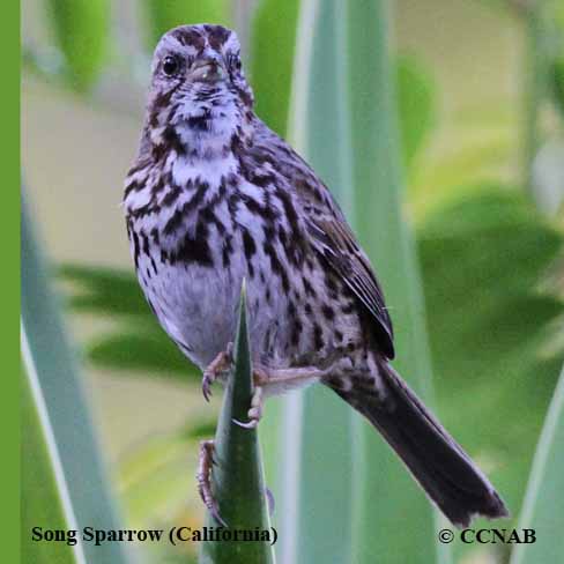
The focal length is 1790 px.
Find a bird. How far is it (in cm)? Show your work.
Position in the image: (282, 260)
Edges: (154, 52), (455, 524)
Apparent size = √((455 − 154)² + (524 − 52)²) = 560 px
Actual size ≈ 14.0 cm
Depth = focal length × actual size / apparent size = 1790 × 14.0 / 560 = 44.8 cm
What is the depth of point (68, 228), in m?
0.520
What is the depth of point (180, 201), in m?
0.445
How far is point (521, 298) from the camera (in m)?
0.504
